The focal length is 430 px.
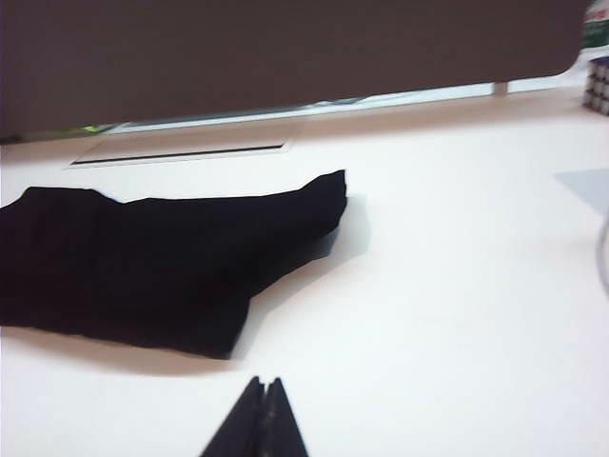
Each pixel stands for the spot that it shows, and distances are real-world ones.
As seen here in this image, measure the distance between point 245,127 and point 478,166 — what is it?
398mm

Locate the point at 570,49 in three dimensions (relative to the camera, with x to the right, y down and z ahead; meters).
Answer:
(0.360, -0.246, 0.599)

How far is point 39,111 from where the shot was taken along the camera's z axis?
82.0cm

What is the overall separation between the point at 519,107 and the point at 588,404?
47.6cm

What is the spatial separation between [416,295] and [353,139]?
0.33 m

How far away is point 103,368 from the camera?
0.32 metres

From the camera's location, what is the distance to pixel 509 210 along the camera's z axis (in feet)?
1.33

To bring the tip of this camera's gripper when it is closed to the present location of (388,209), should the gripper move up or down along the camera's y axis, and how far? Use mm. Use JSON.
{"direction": "up", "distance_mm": 55}

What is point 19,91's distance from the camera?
0.80 meters

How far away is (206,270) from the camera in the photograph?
1.115 feet

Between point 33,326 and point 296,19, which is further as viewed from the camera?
point 296,19

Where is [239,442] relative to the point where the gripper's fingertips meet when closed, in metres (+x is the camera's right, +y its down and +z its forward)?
(-0.004, 0.001, -0.018)

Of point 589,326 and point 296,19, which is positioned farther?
point 296,19

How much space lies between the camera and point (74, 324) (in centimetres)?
34.8

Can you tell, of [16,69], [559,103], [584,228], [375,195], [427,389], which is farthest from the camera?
[16,69]

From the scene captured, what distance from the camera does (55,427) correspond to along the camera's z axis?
28.6 centimetres

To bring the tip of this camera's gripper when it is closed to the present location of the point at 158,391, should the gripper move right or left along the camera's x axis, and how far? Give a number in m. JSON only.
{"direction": "left", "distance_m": 0.094}

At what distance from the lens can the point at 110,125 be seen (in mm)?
842

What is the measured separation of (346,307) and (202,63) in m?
0.54

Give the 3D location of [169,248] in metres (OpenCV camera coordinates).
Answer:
(-0.129, 0.020, 0.399)

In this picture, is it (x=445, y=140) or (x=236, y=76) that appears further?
(x=236, y=76)

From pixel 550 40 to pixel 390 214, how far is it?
1.267 feet

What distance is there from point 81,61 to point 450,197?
2.163 ft

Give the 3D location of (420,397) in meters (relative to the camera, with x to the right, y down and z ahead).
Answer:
(0.066, 0.102, 0.260)

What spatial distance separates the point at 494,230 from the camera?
0.38 meters

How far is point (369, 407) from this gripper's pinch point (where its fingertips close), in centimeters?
18.4

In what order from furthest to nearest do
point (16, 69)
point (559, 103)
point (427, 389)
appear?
point (16, 69)
point (559, 103)
point (427, 389)
